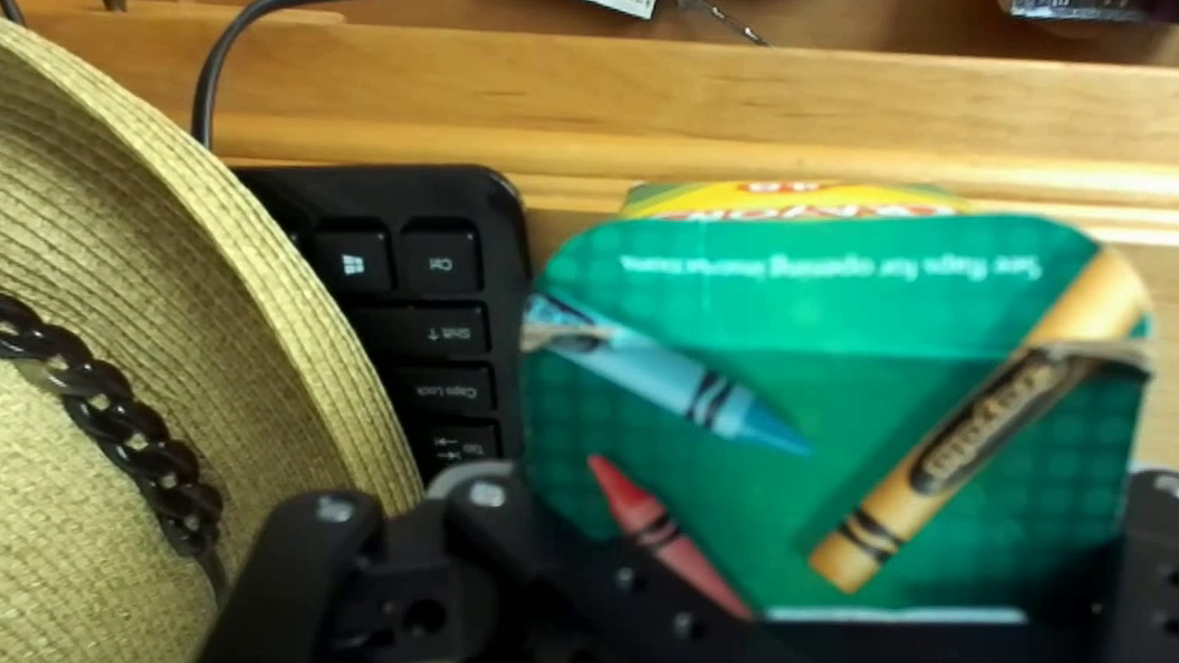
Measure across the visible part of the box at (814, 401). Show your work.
True span ≈ 6.9 cm
Edges: (525, 396), (1139, 407)
Span in pixels = √((1139 - 525)² + (407 - 396)²) = 614 px
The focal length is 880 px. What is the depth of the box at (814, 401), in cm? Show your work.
Depth = focal length · true span / span in pixels = 880 · 6.9 / 614 = 9.9 cm
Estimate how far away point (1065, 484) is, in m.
0.101
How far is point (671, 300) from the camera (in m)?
0.101
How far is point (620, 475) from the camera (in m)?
0.107
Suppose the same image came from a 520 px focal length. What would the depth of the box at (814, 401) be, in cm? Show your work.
Depth = focal length · true span / span in pixels = 520 · 6.9 / 614 = 5.8 cm
